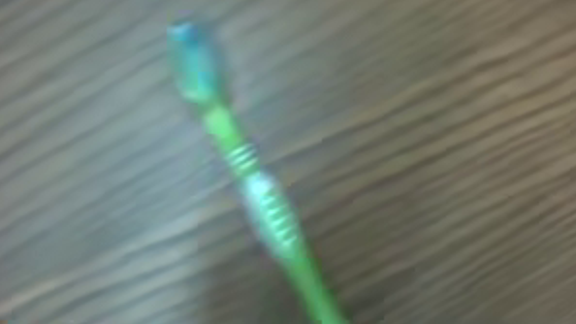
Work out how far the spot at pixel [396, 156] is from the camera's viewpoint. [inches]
10.8 in
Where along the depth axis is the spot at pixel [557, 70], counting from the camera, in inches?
11.1 in
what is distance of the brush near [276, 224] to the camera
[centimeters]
26.0 cm
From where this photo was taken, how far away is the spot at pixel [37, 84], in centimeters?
26.9 cm
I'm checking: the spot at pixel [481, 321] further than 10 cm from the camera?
Yes
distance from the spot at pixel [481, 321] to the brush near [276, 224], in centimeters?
10.2 cm
